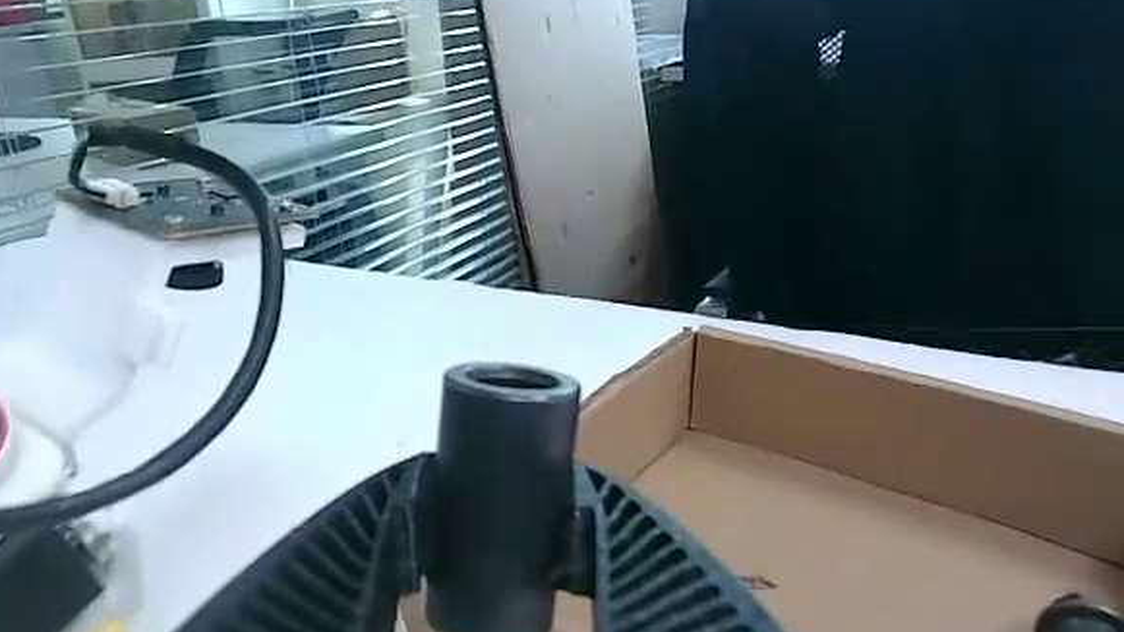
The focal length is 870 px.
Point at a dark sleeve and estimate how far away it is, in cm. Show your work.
Pixel: (505, 439)
Edges: (433, 502), (576, 511)
Apparent size = √((576 − 433)² + (511 − 502)²) = 143 px
True size ≈ 2.0 cm
Depth = focal length × true size / apparent size = 870 × 2.0 / 143 = 12.2 cm
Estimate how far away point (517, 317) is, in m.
0.49
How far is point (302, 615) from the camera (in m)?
0.10
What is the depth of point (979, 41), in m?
0.54
